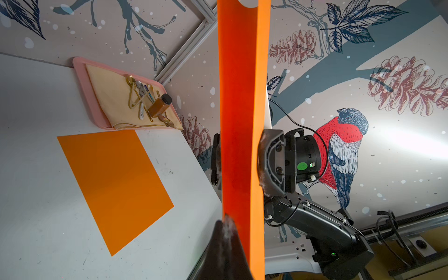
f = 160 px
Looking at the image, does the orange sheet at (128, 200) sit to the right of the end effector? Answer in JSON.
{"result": false}

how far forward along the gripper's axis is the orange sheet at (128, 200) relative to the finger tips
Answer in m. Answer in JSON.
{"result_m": 0.249}

